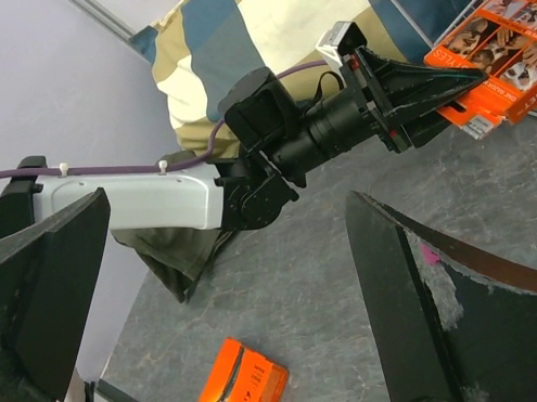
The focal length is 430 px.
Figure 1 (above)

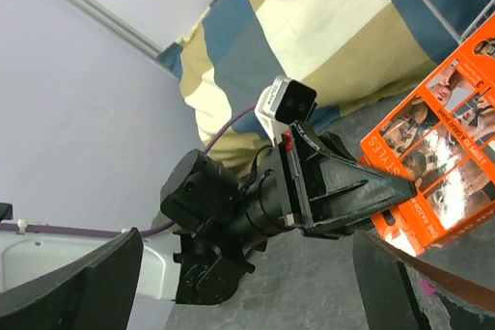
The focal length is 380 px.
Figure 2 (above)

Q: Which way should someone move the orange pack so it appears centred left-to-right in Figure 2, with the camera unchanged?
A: Left.
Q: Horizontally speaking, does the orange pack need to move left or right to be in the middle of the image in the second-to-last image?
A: Left.
